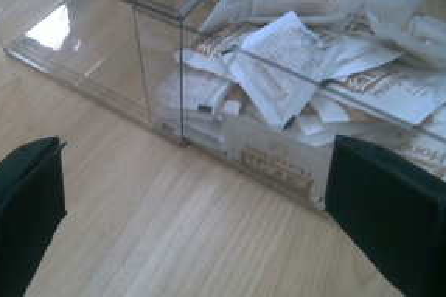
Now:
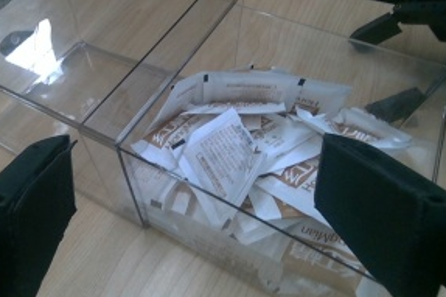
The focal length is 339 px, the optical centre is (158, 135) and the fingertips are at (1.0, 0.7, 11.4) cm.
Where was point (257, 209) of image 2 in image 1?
[321, 112]
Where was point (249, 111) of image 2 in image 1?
[307, 19]
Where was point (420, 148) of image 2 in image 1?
out of view
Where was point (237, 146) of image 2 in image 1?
[299, 47]
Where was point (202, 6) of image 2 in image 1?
out of view
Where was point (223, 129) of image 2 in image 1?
[281, 32]
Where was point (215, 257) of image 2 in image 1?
[262, 172]
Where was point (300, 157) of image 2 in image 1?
[365, 66]
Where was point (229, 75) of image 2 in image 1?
out of view
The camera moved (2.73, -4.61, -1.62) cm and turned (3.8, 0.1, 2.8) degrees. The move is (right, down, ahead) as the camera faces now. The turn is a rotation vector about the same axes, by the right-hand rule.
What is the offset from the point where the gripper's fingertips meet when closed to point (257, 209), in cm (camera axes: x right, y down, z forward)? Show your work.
In image 1: (321, 112)
Lens distortion: small
Without the rotation = (321, 112) rotated by (-3.8, -0.1, -2.8) degrees = (319, 127)
Parallax in y = 127 - 209 = -82 px
Pixels from centre = 127 - 135 = -8 px
Depth = (focal length · move down - pixels from centre · move ahead) / parallax = (339 · (-4.61) - (-8) · (-1.62)) / (-82) = (-1562.79 - 12.96) / (-82) = -1575.75 / (-82) = 19.2 cm
Right of the camera = (x - centre x) · depth / focal length = (257 - 158) · 19.2 / 339 = 5.6 cm
Down from the camera = (y - centre y) · depth / focal length = (209 - 135) · 19.2 / 339 = 4.2 cm
From the fingertips = (right, down, depth) - fingertips = (5.6, 4.2, 19.2) - (1.0, 0.7, 11.4) = (4.6, 3.5, 7.8) cm
Would closing now pinch that exact spot? no
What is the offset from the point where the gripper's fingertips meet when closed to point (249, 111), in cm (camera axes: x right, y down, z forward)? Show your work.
In image 1: (307, 19)
Lens distortion: small
Without the rotation = (307, 19) rotated by (-3.8, -0.1, -2.8) degrees = (298, 37)
Parallax in y = 37 - 111 = -74 px
Pixels from centre = 37 - 135 = -98 px
Depth = (focal length · move down - pixels from centre · move ahead) / parallax = (339 · (-4.61) - (-98) · (-1.62)) / (-74) = (-1562.79 - 158.76) / (-74) = -1721.55 / (-74) = 23.3 cm
Right of the camera = (x - centre x) · depth / focal length = (249 - 158) · 23.3 / 339 = 6.3 cm
Down from the camera = (y - centre y) · depth / focal length = (111 - 135) · 23.3 / 339 = -1.6 cm
From the fingertips = (right, down, depth) - fingertips = (6.3, -1.6, 23.3) - (1.0, 0.7, 11.4) = (5.3, -2.3, 11.9) cm
Would closing now pinch that exact spot? no
